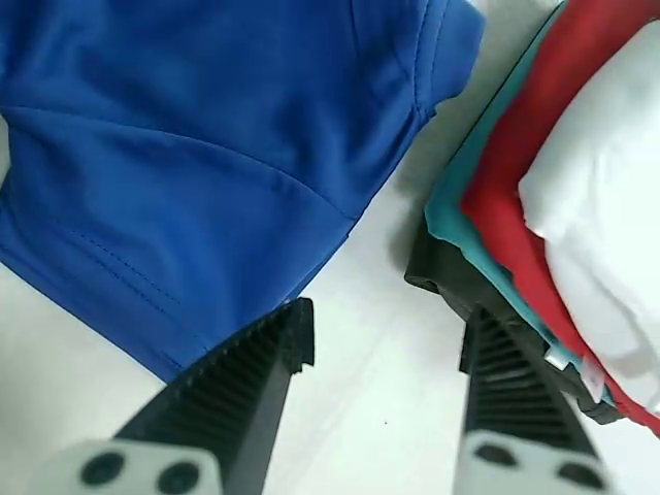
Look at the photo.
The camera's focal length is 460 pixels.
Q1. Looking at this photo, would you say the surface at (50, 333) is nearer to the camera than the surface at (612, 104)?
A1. No.

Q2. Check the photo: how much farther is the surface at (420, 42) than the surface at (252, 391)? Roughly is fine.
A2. Something like 0.11m.

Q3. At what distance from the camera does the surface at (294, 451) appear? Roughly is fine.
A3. The depth is 0.22m.

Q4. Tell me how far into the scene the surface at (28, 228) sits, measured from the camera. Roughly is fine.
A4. It's about 0.18m away.

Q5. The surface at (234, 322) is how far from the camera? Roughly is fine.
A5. About 0.21m.

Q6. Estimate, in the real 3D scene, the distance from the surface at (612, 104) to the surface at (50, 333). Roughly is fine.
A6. About 0.23m, straight-line.

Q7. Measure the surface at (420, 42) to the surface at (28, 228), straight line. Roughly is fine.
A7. About 0.18m apart.

